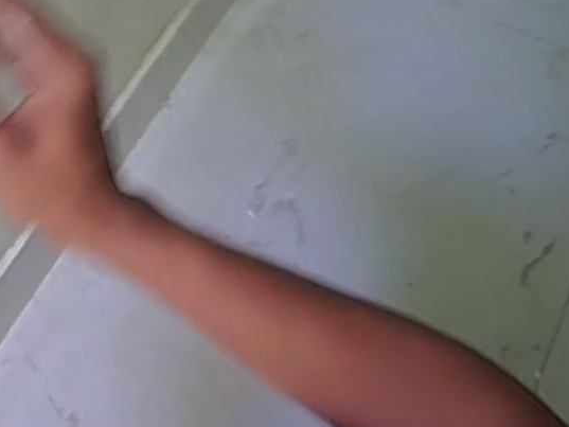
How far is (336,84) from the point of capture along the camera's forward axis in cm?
100.2

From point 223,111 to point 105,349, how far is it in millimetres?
315

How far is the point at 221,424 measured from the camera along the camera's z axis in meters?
0.79

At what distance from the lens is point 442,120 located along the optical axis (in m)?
0.99

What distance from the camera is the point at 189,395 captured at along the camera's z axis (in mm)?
793

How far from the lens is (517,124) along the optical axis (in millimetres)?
980

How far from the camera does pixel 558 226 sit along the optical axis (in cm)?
92.1

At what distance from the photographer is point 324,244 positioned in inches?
36.33

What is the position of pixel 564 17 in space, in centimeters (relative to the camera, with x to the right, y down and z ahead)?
(34.4, -24.5, 106.2)

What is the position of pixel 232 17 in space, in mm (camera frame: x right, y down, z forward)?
(-68, -247, 1028)

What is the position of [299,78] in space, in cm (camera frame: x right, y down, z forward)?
(1.5, -16.2, 99.5)

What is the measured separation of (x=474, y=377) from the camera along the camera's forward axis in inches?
18.14

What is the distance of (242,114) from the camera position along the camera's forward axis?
0.96m

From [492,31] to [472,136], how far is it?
162 millimetres

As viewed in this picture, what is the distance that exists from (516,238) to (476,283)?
2.52 inches
